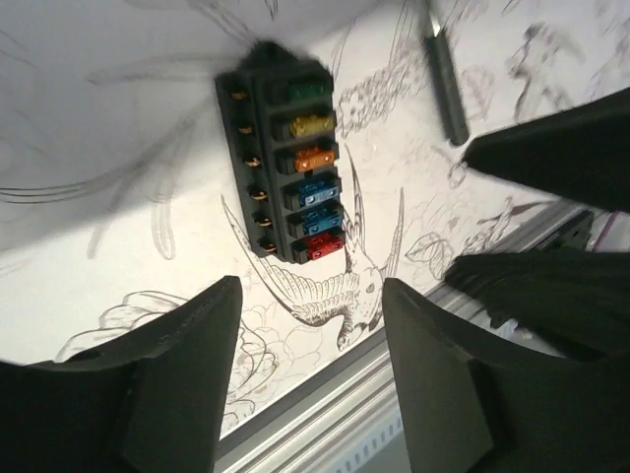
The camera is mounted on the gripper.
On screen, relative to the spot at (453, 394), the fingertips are higher.
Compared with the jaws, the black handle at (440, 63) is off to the right.
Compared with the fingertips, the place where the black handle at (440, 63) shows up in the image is higher.
